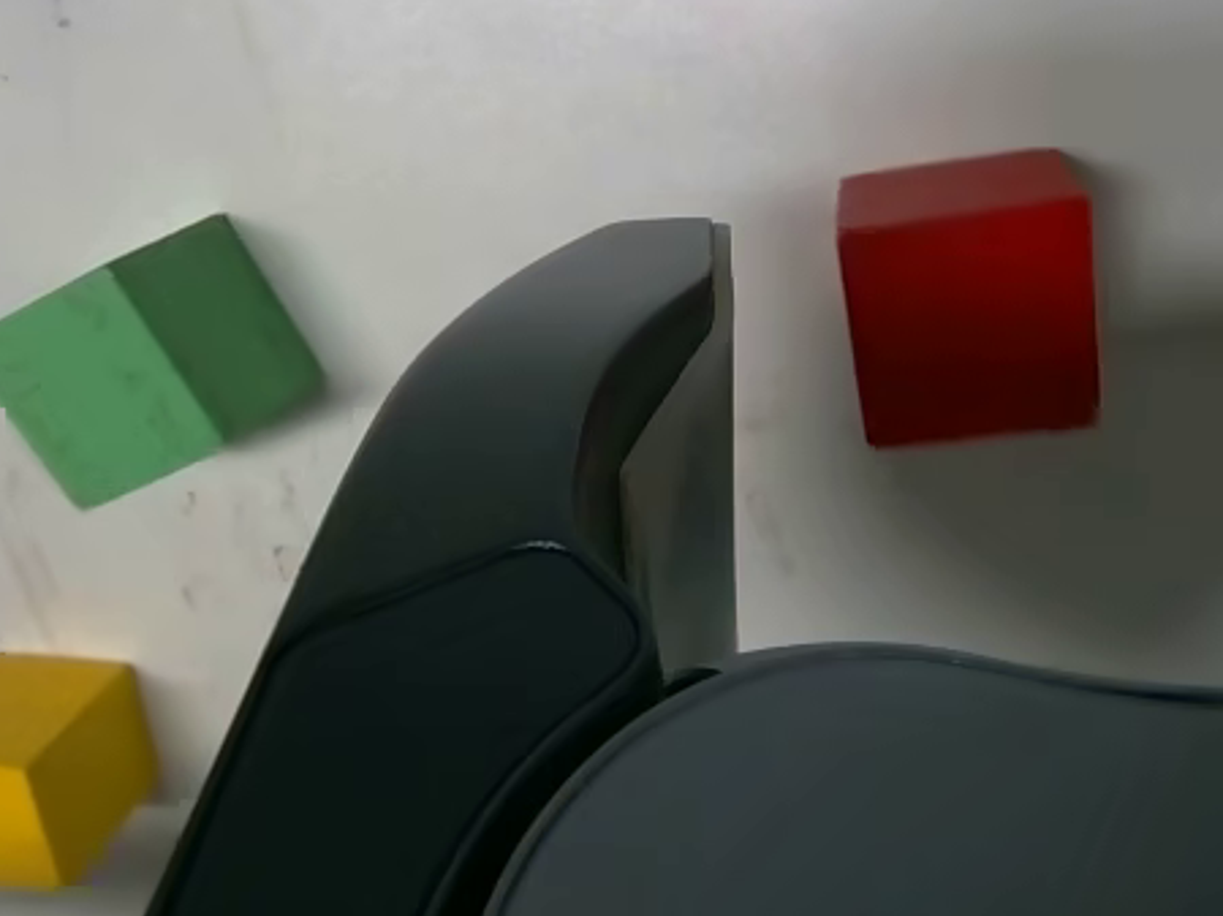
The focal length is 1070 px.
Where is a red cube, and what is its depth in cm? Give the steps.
Pixel: (963, 254)
Opposite edges: (850, 309), (1093, 285)
Span in pixels = √((1093 − 850)² + (309 − 285)²) = 244 px
Physical span ≈ 3.9 cm
Depth = focal length × physical span / span in pixels = 1070 × 3.9 / 244 = 17.1 cm
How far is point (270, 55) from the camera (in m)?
0.21
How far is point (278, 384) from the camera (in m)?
0.23
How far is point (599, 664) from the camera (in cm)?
6.9
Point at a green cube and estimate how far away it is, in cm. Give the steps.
Pixel: (167, 351)
Opposite edges: (20, 431), (275, 297)
Span in pixels = √((275 − 20)² + (431 − 297)²) = 288 px
Physical span ≈ 5.7 cm
Depth = focal length × physical span / span in pixels = 1070 × 5.7 / 288 = 21.2 cm
